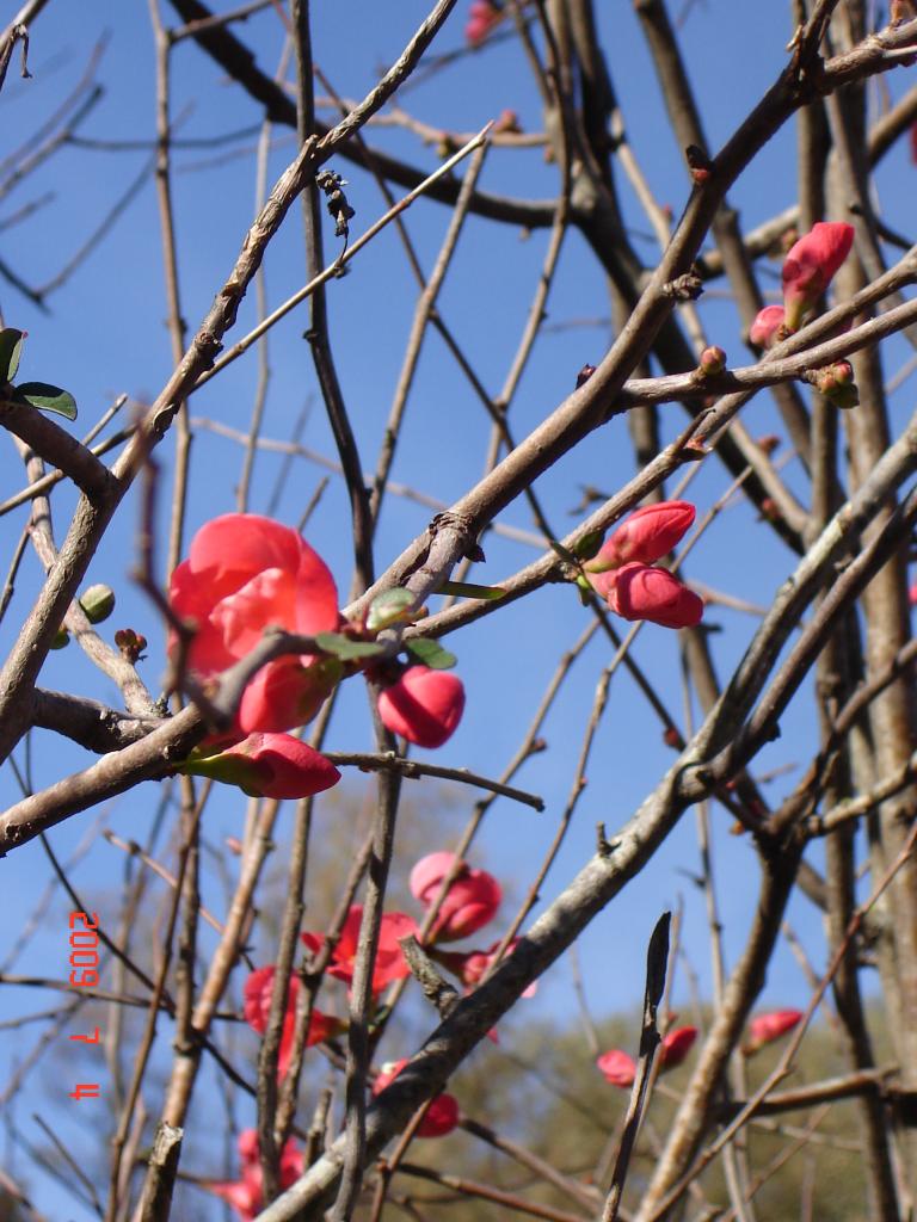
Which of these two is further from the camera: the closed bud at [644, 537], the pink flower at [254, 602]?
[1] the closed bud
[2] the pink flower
[1] the closed bud
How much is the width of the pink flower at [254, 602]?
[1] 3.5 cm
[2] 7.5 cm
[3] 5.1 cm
[1] 3.5 cm
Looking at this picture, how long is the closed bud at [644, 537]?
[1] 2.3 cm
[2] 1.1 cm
[1] 2.3 cm
